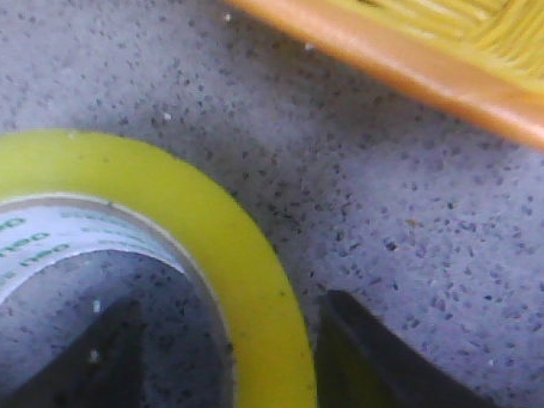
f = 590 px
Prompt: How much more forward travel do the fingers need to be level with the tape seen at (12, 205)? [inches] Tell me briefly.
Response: Approx. 0.6 inches.

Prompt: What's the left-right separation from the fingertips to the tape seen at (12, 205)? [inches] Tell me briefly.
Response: Approximately 1.7 inches to the left.

